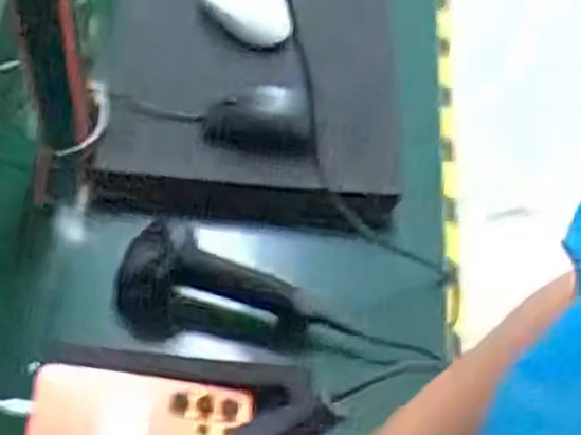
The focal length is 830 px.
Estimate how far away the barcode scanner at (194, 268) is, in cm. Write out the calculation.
Endpoints: (114, 287), (295, 290)
Actual size ~ 15.4 cm
Size in the image = sqrt((295 - 114)**2 + (290 - 287)**2) = 181 px
Depth = focal length * actual size / size in the image = 830 * 15.4 / 181 = 70.6 cm
